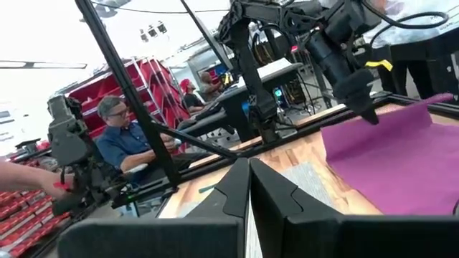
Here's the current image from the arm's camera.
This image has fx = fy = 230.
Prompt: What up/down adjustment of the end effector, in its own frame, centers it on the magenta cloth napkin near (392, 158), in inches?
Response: 5.7 down

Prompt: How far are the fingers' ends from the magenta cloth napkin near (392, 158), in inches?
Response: 17.2

